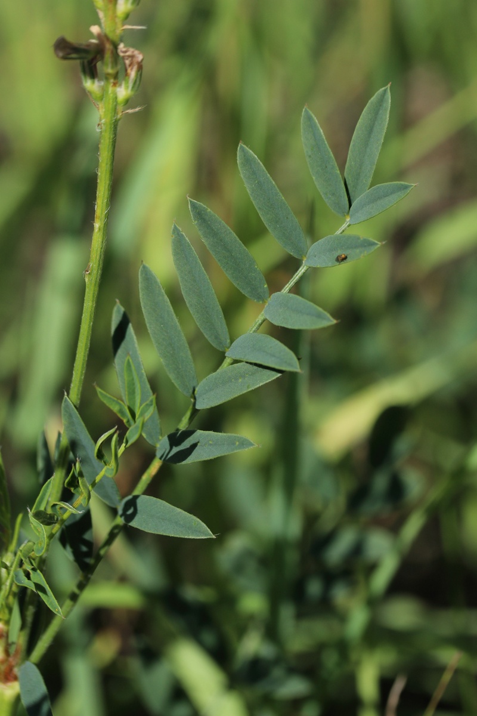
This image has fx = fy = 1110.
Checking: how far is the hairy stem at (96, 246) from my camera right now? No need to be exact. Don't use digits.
seventeen centimetres

